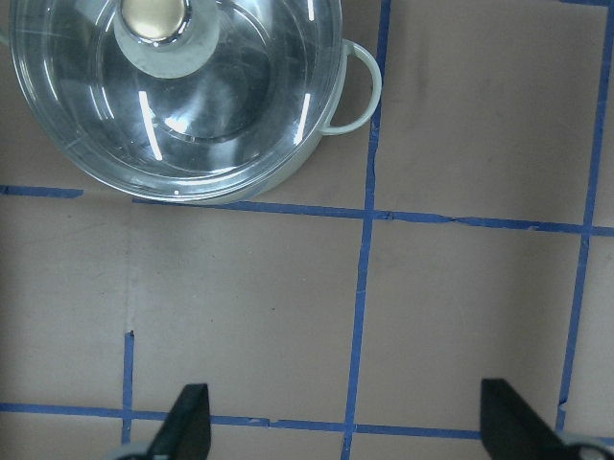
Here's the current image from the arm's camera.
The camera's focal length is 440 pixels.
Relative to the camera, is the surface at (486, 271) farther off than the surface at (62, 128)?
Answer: yes
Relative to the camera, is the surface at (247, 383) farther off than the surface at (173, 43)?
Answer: yes
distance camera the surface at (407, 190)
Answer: 47.5 cm from the camera.
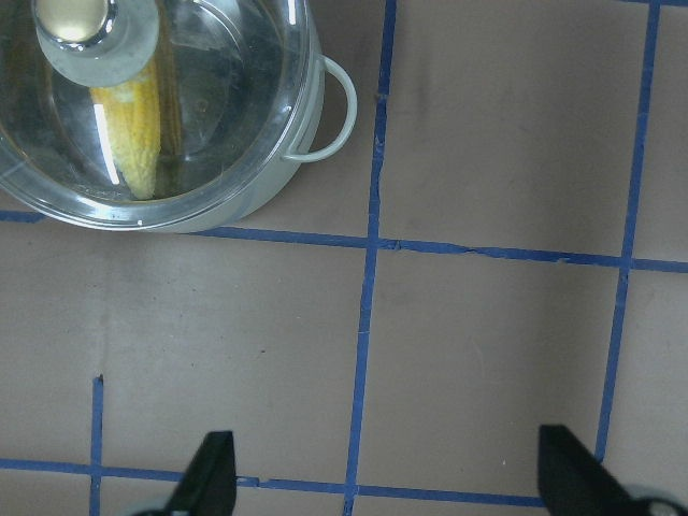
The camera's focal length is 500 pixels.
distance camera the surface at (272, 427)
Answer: 47.8 cm from the camera.
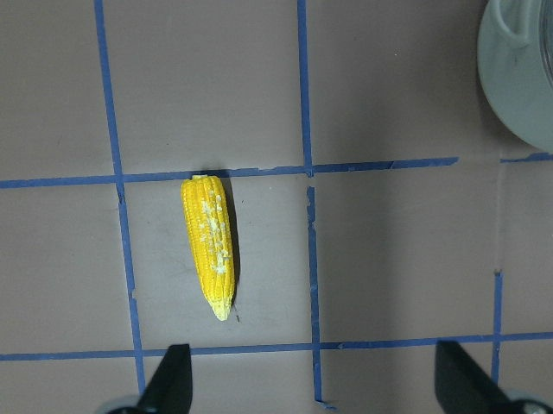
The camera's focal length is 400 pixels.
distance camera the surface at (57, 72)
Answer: 48.8 cm from the camera.
